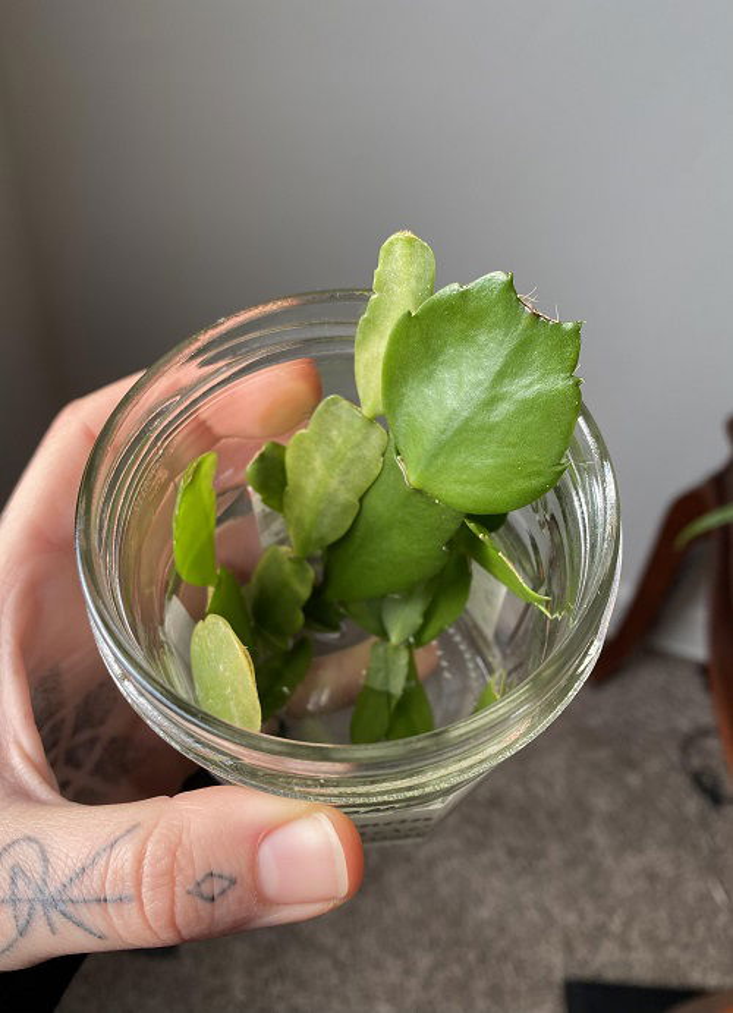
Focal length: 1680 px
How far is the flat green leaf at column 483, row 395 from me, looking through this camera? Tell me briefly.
0.242 m.

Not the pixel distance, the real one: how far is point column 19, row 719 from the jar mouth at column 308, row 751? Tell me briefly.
0.082 m

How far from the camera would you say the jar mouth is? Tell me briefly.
Somewhere near 0.239 m.

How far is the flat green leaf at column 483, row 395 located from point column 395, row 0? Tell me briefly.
My estimate is 0.140 m.

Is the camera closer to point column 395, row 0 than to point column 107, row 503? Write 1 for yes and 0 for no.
0

